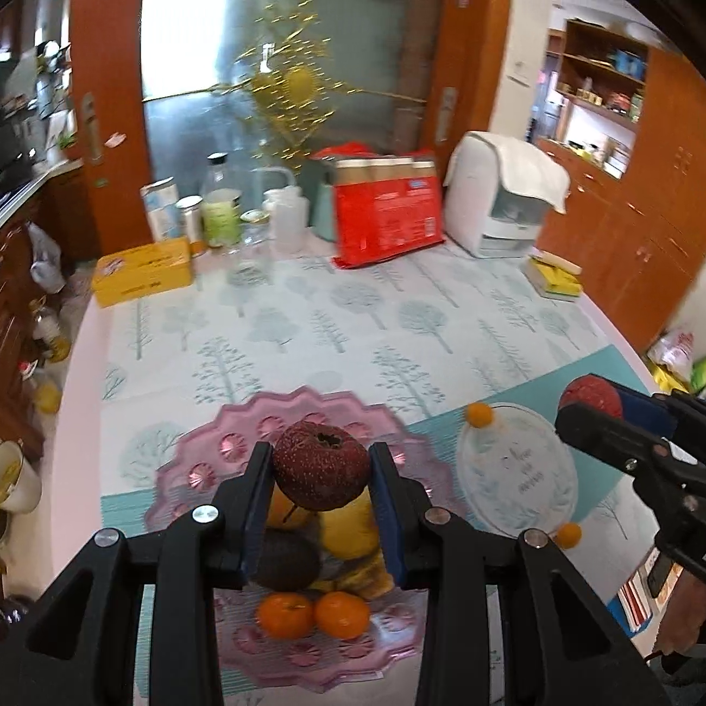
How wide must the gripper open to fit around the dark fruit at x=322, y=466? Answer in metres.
roughly 0.032m
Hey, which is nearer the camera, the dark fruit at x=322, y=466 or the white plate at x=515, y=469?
The dark fruit is closer.
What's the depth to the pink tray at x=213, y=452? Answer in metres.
I'd estimate 0.302m.
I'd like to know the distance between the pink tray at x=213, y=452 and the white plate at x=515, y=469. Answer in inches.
Best guess: 14.2in.
